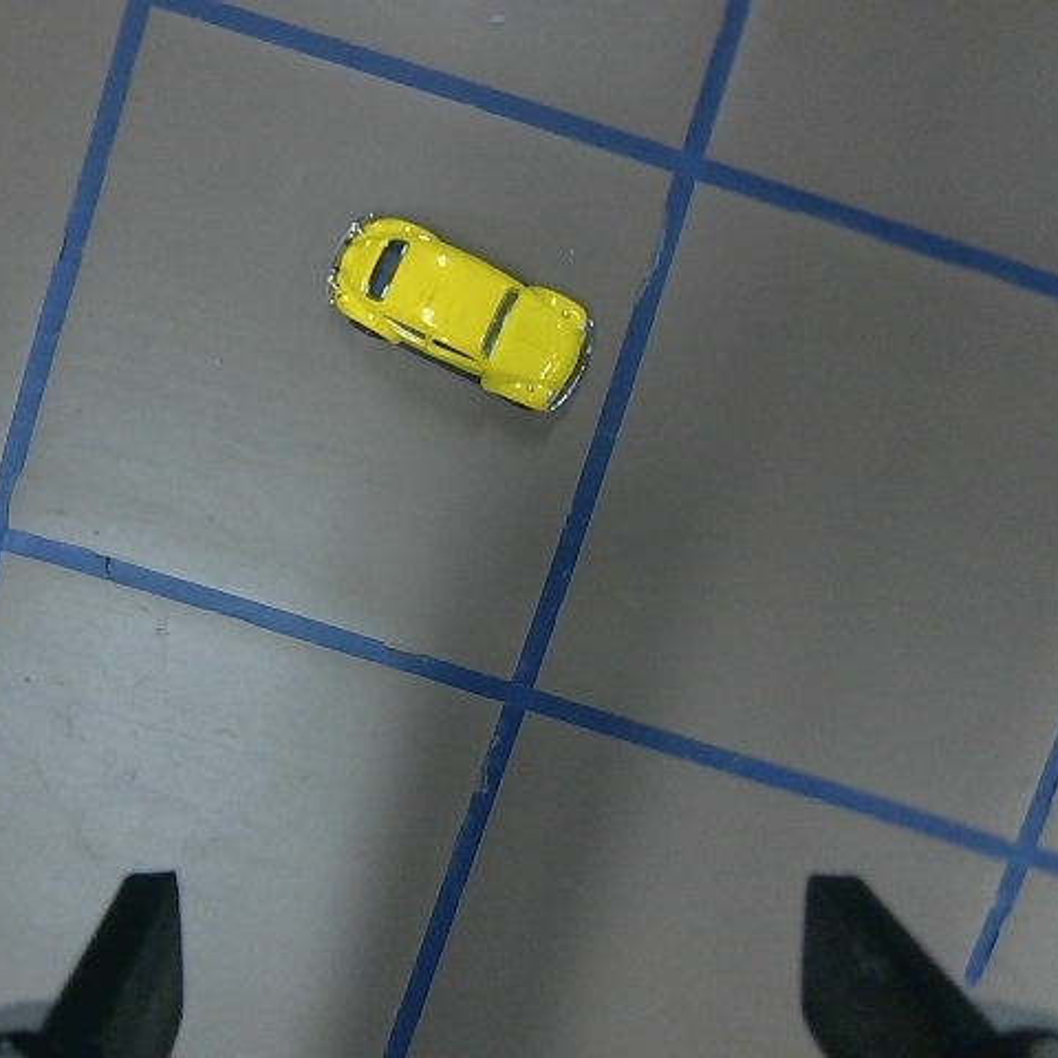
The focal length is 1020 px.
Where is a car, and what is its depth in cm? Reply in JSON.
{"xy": [415, 292], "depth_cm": 41.4}
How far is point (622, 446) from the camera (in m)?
0.443
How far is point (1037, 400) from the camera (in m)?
0.443
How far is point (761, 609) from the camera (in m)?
0.450
